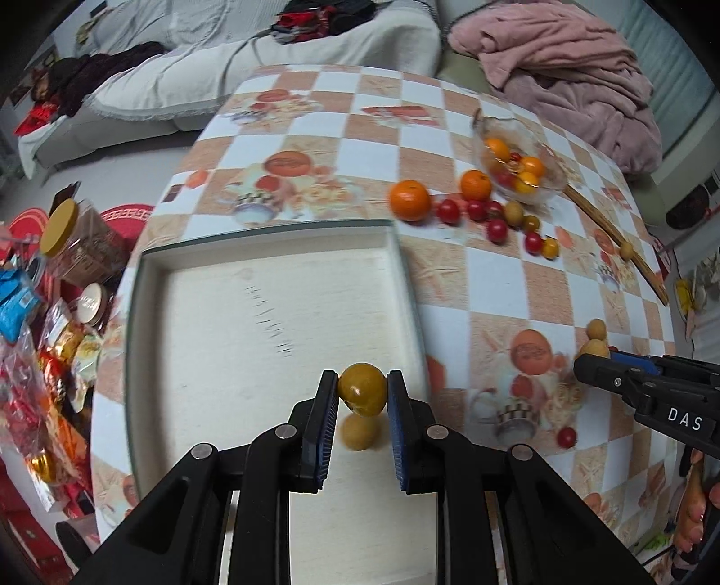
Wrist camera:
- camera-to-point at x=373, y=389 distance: 11.2 centimeters
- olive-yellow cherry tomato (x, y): x=362, y=396
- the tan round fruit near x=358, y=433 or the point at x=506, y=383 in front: the tan round fruit near x=358, y=433
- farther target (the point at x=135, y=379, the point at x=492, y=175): the point at x=492, y=175
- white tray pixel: x=269, y=234
